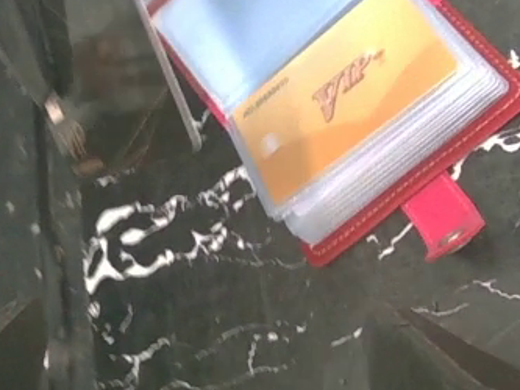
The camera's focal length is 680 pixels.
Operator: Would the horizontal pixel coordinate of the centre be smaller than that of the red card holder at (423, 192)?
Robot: yes
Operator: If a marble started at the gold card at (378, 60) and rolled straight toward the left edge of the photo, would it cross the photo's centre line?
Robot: yes
